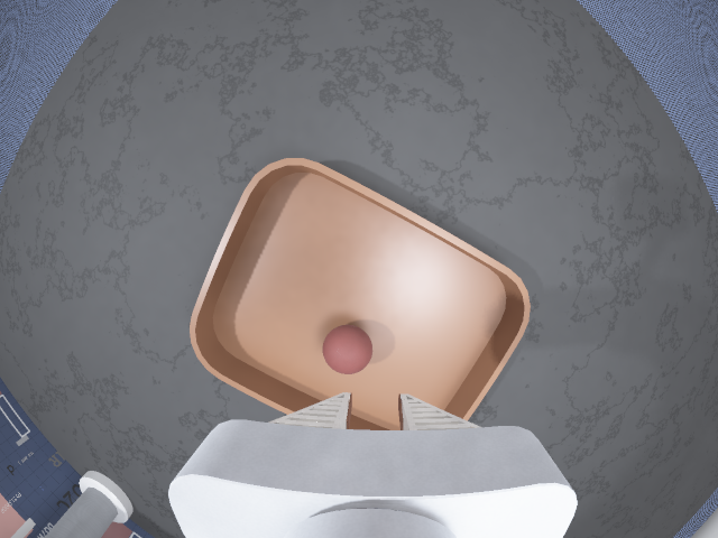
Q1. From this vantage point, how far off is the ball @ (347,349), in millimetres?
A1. 245 millimetres from the camera.

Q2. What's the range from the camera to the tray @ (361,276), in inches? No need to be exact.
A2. Close to 11 inches.

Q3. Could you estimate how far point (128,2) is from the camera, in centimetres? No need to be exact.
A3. About 24 centimetres.

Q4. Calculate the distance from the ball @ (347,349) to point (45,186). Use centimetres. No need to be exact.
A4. ~39 centimetres

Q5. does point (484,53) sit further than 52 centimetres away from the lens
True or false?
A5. False

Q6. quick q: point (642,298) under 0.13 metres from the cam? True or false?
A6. False

